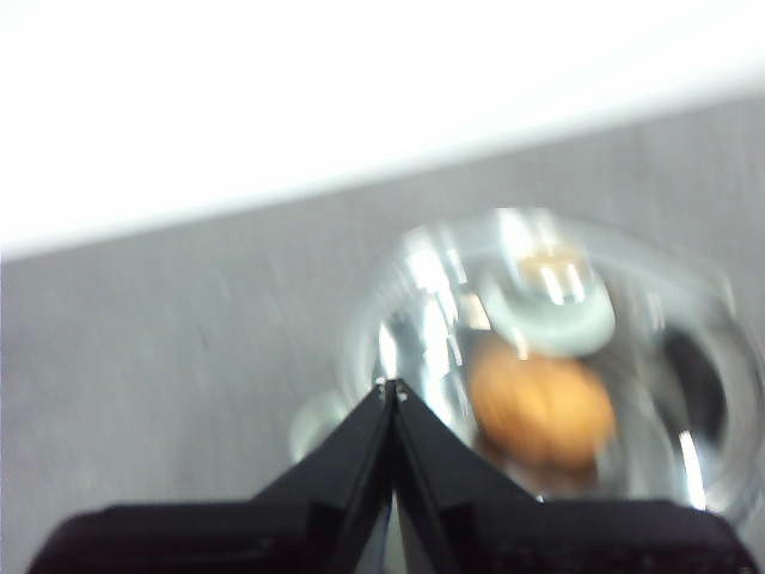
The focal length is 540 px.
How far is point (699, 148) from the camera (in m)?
0.77
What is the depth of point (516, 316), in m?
0.29
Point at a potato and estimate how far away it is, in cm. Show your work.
Position in the image: (539, 408)
Opposite edges: (469, 396), (615, 429)
Size in the image = √((615 - 469)² + (429 - 396)²) = 150 px
True size ≈ 9.9 cm
Distance = focal length · true size / size in the image = 540 · 9.9 / 150 = 35.6 cm
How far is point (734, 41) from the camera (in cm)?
90.2
